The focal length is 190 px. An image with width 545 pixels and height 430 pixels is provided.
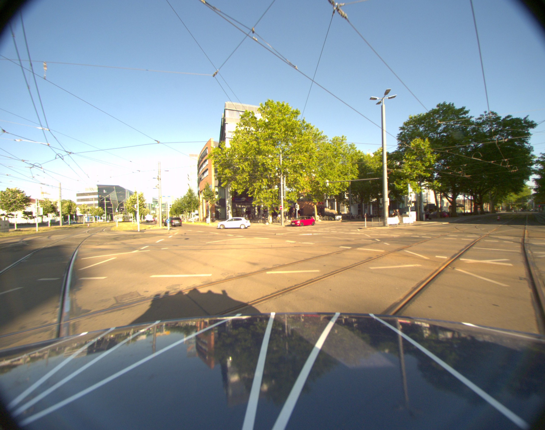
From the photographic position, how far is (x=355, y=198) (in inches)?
2065

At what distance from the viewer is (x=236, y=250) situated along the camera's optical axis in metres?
9.11

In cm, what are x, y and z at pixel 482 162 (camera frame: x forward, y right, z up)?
(3245, 3541, 919)

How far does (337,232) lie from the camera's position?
16.7m

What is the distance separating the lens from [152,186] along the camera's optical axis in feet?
85.5

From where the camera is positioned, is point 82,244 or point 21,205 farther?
point 21,205

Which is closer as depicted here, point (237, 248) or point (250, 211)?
point (237, 248)

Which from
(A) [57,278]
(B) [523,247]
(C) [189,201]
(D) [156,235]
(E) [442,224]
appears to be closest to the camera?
(A) [57,278]

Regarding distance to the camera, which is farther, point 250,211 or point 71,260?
point 250,211

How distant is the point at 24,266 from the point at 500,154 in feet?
196

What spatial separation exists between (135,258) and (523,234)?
23538mm

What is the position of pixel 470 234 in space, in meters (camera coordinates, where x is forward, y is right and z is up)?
(13.64, 14.04, -1.26)

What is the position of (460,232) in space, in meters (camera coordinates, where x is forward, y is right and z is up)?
(15.01, 14.64, -1.23)

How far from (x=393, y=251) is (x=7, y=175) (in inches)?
1179

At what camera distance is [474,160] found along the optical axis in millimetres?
34735

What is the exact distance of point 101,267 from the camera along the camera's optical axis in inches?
257

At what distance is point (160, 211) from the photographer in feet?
91.7

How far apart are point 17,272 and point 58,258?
2.02 meters

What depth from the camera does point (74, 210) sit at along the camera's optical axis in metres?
45.9

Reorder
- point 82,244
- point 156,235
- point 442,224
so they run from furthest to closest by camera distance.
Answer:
1. point 442,224
2. point 156,235
3. point 82,244

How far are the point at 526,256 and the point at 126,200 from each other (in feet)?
181

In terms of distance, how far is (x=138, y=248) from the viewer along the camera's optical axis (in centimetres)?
1067

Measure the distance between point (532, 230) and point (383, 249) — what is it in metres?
17.9
